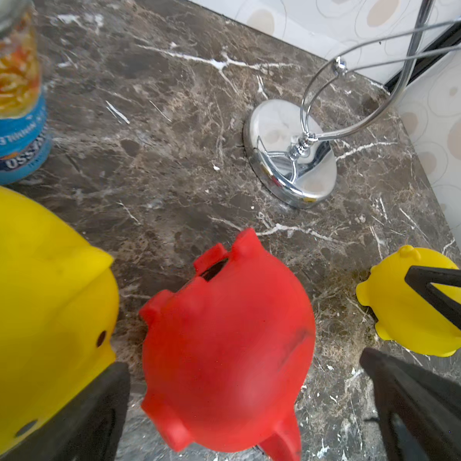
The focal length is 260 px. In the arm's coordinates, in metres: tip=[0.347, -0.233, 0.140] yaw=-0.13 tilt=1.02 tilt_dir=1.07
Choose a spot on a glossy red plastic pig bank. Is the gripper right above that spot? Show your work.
Glossy red plastic pig bank: pixel (227, 320)
Going straight down, the gripper lands at: (211, 373)
Error right in the picture ≈ 0.005 m
Error up in the picture ≈ 0.023 m
Picture right, in the arm's axes = (cos(yaw), sin(yaw)) = (cos(-0.13), sin(-0.13)) = (0.992, -0.130)
Picture up, in the arm's axes = (-sin(yaw), cos(yaw)) = (0.130, 0.992)
Move = error right × picture right + error up × picture up = 0.005 × (0.992, -0.130) + 0.023 × (0.130, 0.992) = (0.008, 0.022) m
New position = tip + move = (0.347, -0.233) + (0.008, 0.022) = (0.355, -0.211) m
Distance to move = √(0.008² + 0.022²) = 0.023 m
Lined up (within 0.02 m)? 0.023 ≥ 0.02, so no
